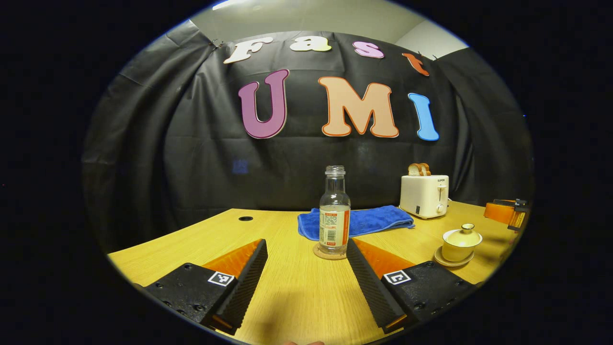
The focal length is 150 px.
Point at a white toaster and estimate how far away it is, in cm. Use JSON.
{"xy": [424, 189], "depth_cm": 38.5}
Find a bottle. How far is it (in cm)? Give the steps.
Position in the image: (335, 202)
Endpoints: (319, 209), (349, 210)
Size in pixels = sqrt((349 - 319)**2 + (210 - 209)**2) = 30 px
Actual size ~ 5.4 cm
Depth = focal length * actual size / size in pixels = 150 * 5.4 / 30 = 27.0 cm
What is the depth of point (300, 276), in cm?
20.0
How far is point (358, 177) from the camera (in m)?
0.574
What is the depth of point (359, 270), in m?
0.096
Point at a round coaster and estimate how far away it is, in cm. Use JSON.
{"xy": [331, 257], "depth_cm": 25.6}
